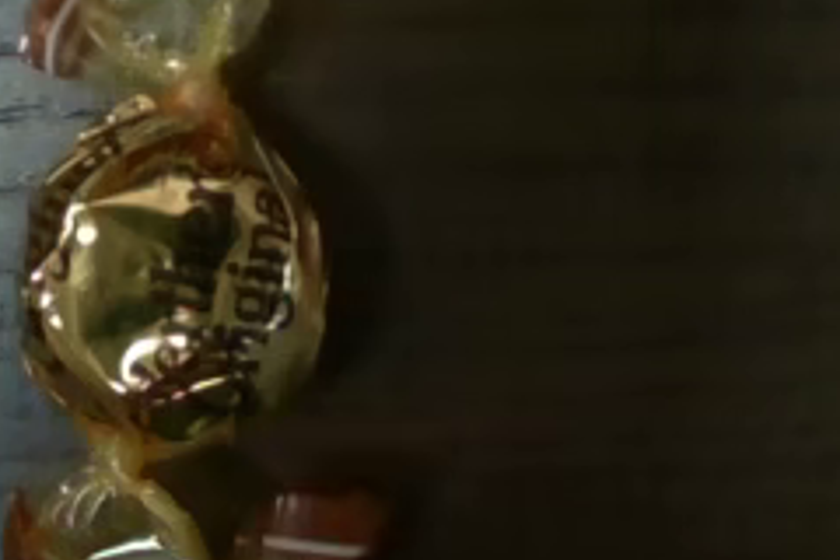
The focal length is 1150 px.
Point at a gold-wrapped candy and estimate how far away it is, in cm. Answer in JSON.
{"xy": [173, 281], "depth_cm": 7.7}
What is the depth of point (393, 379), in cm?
9.0
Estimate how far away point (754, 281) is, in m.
0.09
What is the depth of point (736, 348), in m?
0.09
